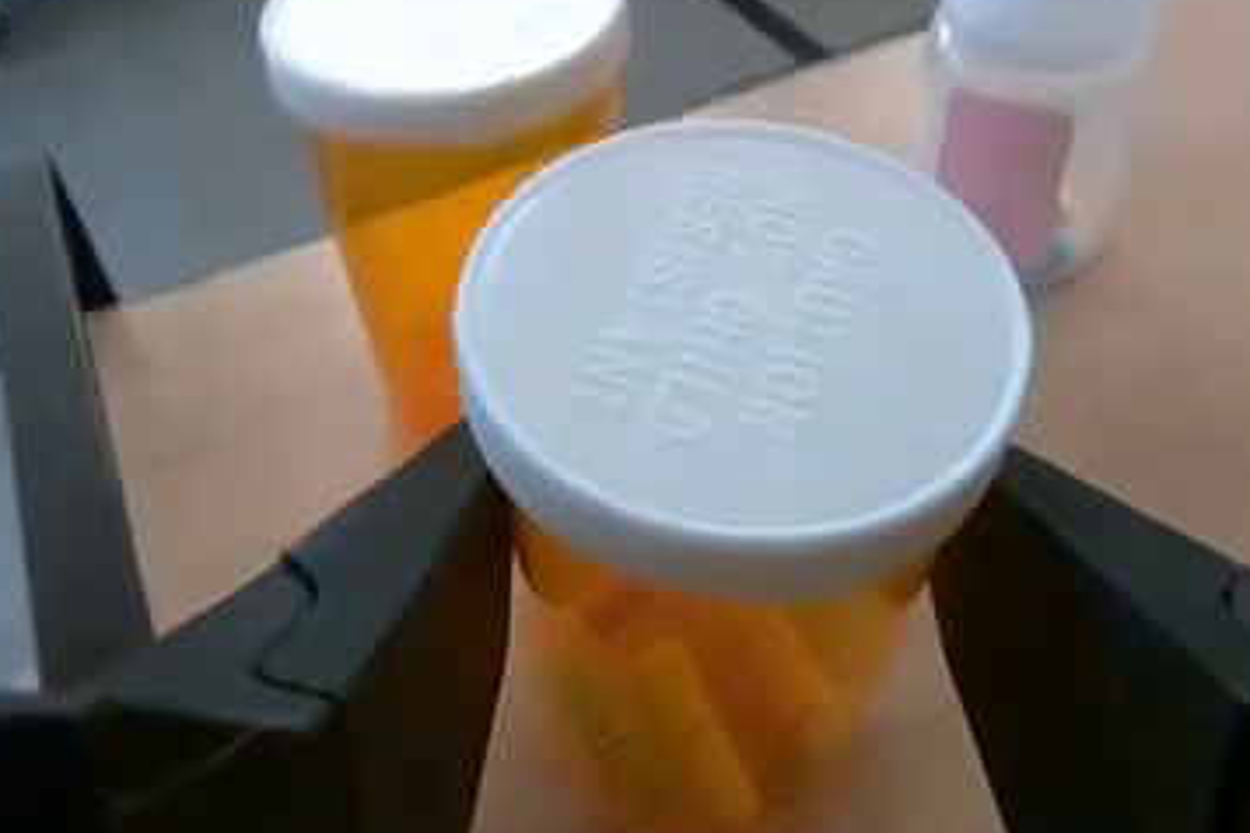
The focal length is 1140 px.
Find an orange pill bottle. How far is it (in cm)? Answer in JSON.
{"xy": [730, 484], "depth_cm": 7.8}
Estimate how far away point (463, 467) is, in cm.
9.1
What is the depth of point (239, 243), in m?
1.898
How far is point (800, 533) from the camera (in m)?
0.076
